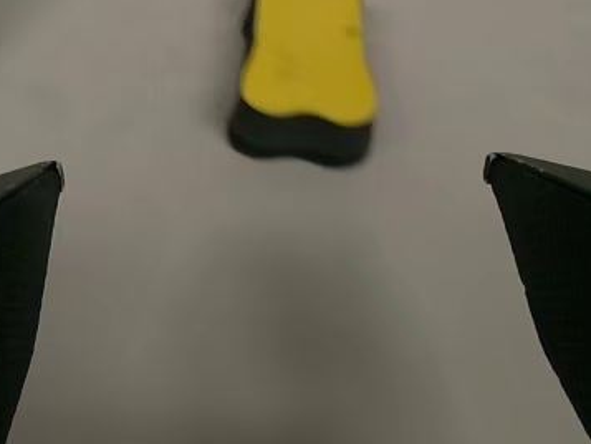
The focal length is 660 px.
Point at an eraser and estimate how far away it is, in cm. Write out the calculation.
Position in the image: (303, 63)
Edges: (244, 58), (370, 72)
Size in the image = √((370 − 244)² + (72 − 58)²) = 127 px
True size ≈ 3.5 cm
Depth = focal length × true size ÷ size in the image = 660 × 3.5 ÷ 127 = 18.2 cm
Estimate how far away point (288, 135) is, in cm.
17.0
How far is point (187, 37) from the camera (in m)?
0.200
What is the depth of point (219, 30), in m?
0.204
